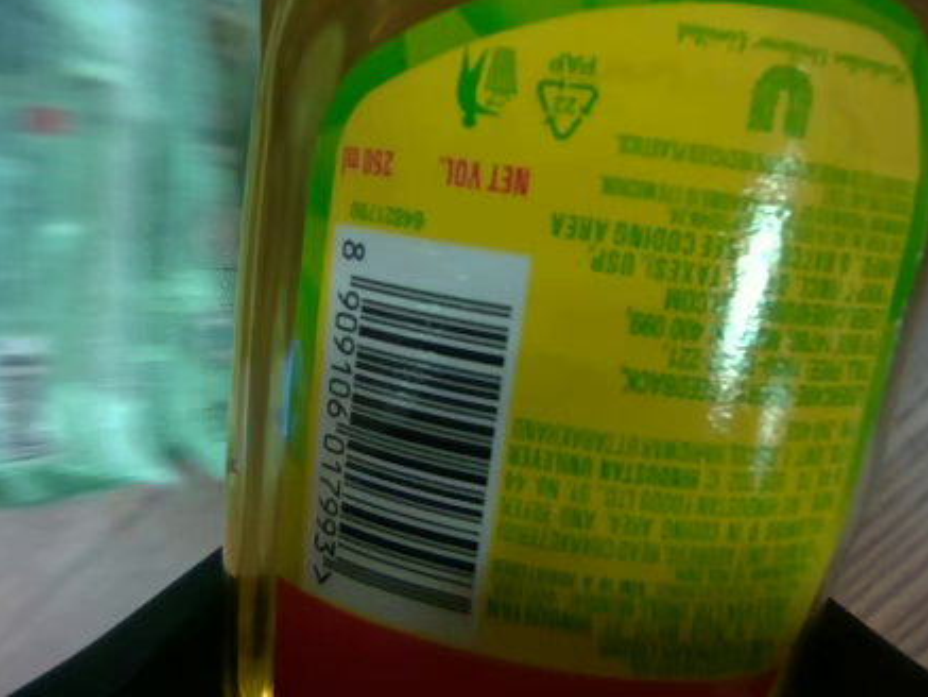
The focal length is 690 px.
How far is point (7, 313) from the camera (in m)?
0.14
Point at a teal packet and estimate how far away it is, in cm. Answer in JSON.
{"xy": [45, 345], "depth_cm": 14.0}
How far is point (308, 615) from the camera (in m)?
0.06
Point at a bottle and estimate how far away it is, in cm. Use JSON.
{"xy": [606, 132], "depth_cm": 5.1}
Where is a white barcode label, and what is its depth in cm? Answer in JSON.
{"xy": [427, 296], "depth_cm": 5.4}
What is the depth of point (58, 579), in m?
0.18
